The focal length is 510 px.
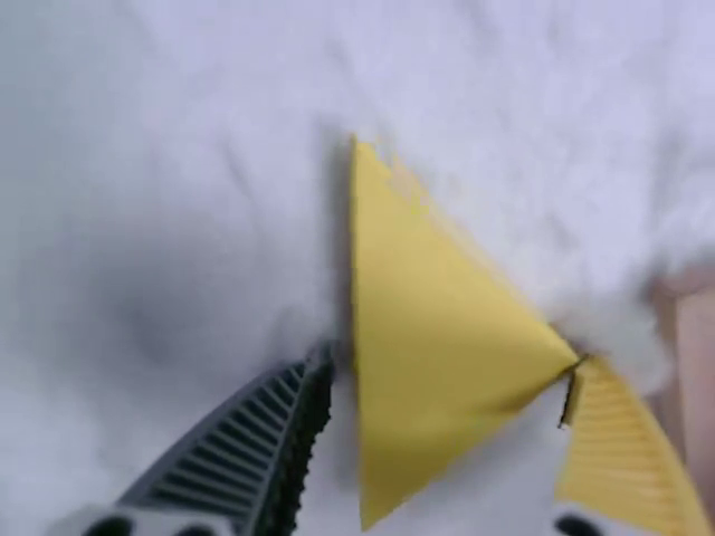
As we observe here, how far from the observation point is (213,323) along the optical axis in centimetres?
12.4

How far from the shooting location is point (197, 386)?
0.133 metres

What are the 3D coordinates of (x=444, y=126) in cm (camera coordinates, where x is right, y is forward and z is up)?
(2.0, 10.2, 2.7)

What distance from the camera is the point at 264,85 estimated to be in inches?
3.88

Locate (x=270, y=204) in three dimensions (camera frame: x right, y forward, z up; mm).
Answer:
(-16, 110, 12)

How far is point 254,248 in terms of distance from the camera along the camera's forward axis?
115 millimetres

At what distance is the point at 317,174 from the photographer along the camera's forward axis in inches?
4.21

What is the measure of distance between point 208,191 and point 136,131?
0.059 ft

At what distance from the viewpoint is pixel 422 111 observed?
0.331ft

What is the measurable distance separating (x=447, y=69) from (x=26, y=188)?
0.296ft

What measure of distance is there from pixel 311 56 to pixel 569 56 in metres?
0.049

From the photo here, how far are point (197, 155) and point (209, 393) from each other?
0.209 feet

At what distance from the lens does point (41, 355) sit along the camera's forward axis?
0.128 meters

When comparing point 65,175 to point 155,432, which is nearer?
point 65,175

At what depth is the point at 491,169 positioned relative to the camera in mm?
106

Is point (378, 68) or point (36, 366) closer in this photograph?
point (378, 68)

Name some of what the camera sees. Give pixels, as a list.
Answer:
- yellow triangle (430, 370)
